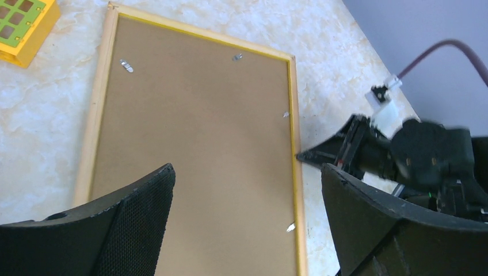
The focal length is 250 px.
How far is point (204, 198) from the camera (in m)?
0.370
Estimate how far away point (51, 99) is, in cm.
32.2
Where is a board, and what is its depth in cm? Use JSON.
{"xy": [198, 112], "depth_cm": 40.1}
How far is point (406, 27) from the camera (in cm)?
63.5
